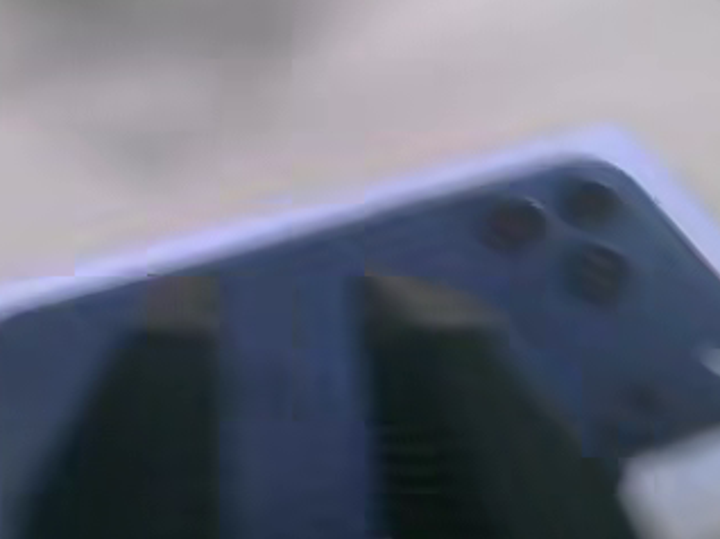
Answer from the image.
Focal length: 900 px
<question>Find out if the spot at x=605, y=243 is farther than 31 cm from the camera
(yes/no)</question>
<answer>no</answer>
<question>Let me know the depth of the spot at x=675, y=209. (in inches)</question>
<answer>9.3 in</answer>
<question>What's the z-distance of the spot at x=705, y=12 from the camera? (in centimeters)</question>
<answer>30.2 cm</answer>
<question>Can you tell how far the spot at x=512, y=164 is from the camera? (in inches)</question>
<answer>9.7 in</answer>
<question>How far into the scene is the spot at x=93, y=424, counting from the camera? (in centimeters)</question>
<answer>7.0 cm</answer>
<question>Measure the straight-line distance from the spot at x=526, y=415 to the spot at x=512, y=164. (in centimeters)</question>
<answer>17.7 cm</answer>
